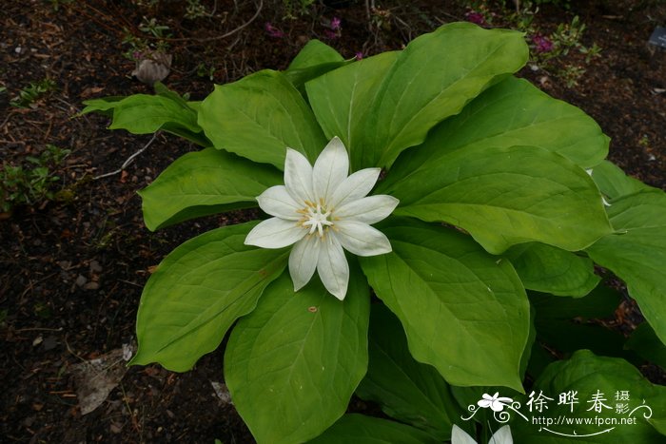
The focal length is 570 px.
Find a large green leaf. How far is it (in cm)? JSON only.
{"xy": [505, 197], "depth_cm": 61.9}
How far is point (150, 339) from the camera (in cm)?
64.0
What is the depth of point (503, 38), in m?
0.72
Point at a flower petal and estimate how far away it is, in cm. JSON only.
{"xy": [330, 169], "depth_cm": 63.9}
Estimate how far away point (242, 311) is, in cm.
65.0
